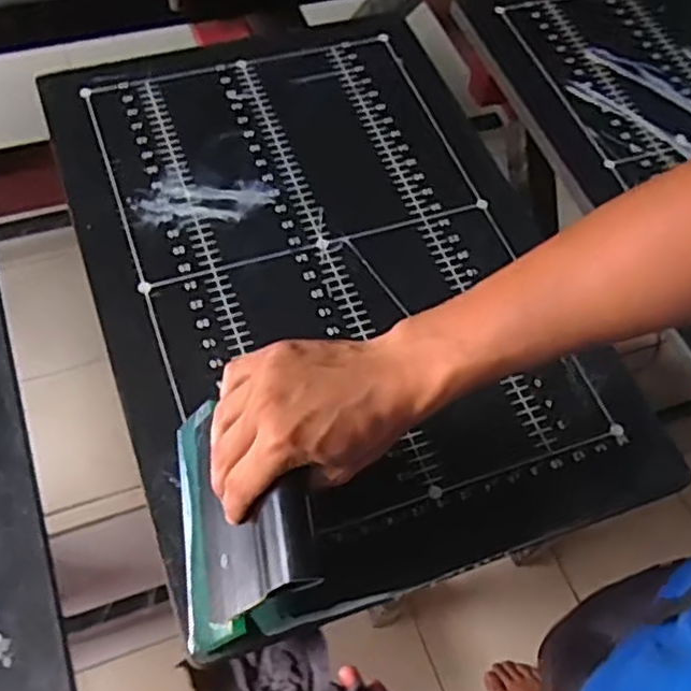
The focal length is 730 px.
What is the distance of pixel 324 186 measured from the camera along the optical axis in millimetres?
702

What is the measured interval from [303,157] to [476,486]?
0.365m

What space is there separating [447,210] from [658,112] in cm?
29.3

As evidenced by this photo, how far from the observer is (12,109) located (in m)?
0.818

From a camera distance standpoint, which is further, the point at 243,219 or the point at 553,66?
the point at 553,66

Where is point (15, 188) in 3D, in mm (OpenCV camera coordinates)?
(-333, -157, 752)

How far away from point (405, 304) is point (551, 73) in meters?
0.368

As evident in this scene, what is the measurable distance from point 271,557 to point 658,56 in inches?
29.66

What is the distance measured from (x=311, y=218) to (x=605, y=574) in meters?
1.092

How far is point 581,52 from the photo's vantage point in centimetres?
84.9

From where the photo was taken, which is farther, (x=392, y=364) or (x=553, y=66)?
(x=553, y=66)

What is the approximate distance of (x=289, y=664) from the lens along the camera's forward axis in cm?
50.4

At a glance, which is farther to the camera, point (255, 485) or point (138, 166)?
point (138, 166)

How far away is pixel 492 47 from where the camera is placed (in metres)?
0.839

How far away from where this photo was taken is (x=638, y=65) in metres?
0.849

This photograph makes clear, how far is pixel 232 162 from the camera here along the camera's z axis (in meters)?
0.718

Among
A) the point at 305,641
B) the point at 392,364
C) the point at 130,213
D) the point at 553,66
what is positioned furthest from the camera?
the point at 553,66

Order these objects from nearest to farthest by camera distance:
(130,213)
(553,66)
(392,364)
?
(392,364) → (130,213) → (553,66)

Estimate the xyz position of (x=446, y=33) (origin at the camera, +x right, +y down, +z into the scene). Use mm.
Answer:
(148, -452, 1098)

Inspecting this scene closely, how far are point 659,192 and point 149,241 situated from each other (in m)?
0.438

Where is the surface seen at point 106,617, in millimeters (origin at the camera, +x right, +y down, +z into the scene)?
(-404, 462, 1208)

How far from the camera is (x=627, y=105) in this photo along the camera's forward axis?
80.3 cm

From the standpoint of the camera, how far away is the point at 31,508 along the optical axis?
51.0 cm
